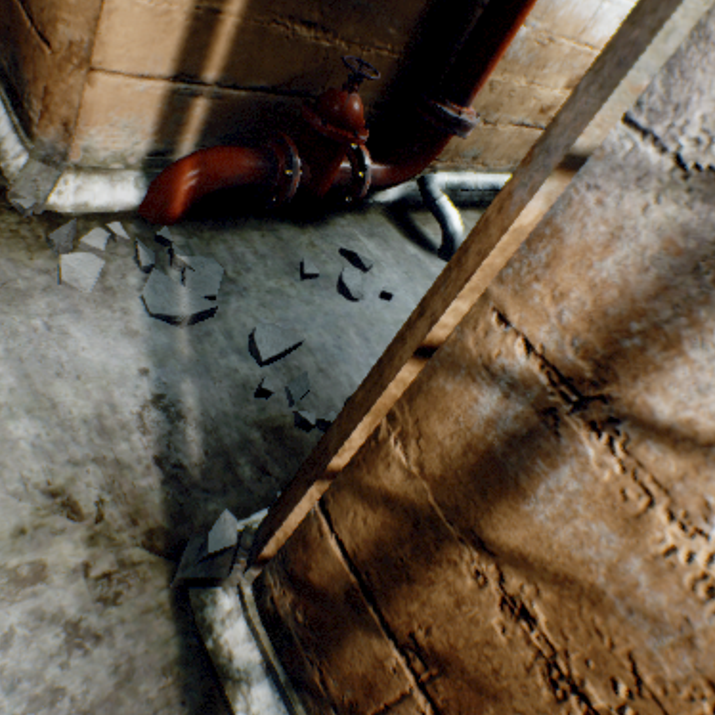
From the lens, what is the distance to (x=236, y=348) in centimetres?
244

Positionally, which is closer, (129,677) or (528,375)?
(528,375)

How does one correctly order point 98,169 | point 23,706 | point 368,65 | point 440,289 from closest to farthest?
1. point 440,289
2. point 23,706
3. point 98,169
4. point 368,65

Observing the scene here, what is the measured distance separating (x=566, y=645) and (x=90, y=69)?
2.33 metres

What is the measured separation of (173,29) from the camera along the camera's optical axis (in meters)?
2.19

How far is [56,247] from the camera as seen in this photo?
230cm

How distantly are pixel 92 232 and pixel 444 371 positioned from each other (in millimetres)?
1880

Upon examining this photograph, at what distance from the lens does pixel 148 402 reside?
2.10 meters

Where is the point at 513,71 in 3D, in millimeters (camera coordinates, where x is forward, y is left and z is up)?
(3649, -967, 1791)

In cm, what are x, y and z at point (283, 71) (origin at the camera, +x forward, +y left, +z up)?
(266, 34, 133)

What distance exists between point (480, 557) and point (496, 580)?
0.13 ft

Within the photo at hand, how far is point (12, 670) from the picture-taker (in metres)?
1.48

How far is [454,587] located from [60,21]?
221 centimetres

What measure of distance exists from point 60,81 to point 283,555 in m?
1.91

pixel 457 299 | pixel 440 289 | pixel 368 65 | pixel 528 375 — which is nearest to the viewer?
pixel 528 375

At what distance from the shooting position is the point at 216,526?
5.63ft

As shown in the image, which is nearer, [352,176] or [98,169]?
[98,169]

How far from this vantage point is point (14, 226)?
231 cm

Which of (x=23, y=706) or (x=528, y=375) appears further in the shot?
(x=23, y=706)

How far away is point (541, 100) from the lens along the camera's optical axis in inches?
161

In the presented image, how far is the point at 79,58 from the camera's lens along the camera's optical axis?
2.10m

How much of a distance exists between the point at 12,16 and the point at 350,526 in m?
2.52

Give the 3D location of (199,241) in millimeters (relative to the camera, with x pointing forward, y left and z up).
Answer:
(2769, 739, 549)
